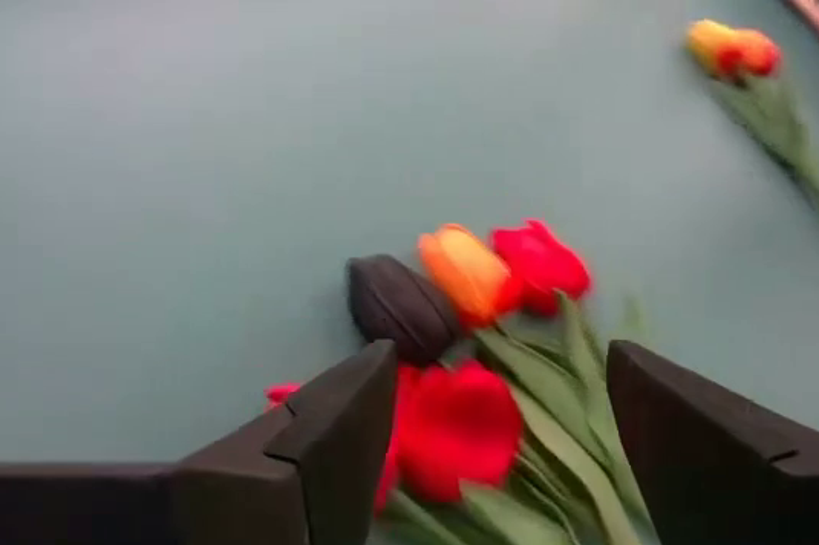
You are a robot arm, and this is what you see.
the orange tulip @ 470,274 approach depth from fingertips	81 mm
